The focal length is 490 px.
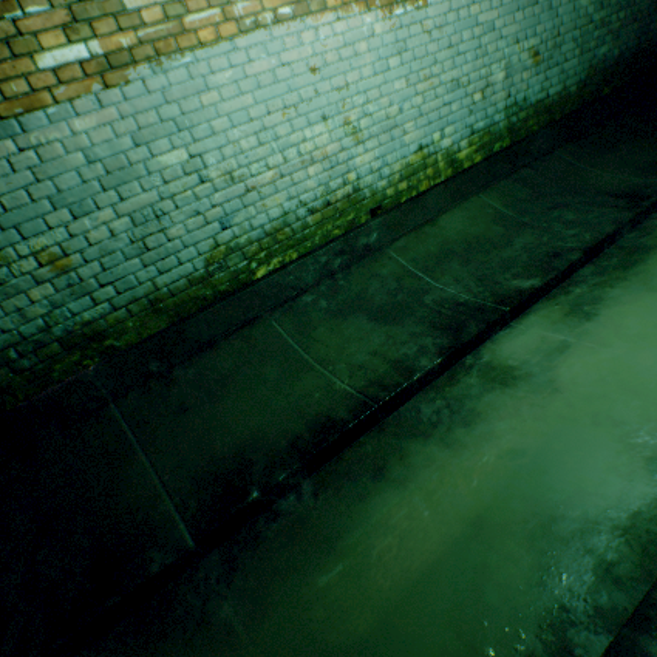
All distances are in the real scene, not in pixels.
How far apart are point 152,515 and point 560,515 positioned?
2.13m

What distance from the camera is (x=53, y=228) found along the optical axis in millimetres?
3226

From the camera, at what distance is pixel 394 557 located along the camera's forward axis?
88.3 inches

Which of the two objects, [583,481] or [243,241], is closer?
[583,481]

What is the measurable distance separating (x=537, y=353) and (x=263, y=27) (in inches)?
118

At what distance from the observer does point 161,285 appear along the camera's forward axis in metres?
3.66

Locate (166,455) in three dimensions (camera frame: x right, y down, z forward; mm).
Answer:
(-1012, 794, 3196)

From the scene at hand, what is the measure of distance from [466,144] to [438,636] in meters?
4.36

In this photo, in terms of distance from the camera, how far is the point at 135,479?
3097mm

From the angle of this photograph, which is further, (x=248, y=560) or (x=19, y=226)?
(x=19, y=226)

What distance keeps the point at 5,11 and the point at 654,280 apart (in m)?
4.40

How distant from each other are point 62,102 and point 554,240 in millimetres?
3776

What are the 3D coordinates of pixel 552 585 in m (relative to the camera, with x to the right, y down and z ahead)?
(0.87, 0.99, 1.89)

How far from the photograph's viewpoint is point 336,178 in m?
4.20

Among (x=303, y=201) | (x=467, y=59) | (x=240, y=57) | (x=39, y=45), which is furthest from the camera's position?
(x=467, y=59)

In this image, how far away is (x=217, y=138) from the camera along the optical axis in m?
3.61

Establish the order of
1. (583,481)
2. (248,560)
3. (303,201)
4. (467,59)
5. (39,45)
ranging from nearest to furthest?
1. (583,481)
2. (248,560)
3. (39,45)
4. (303,201)
5. (467,59)

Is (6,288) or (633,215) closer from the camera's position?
(6,288)

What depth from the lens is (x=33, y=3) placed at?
113 inches

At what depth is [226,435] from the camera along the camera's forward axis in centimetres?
322

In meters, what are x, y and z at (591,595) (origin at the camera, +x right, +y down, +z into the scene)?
(0.98, 0.99, 1.81)

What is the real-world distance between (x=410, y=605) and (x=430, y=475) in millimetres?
691

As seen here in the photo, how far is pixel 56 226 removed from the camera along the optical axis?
3.23m
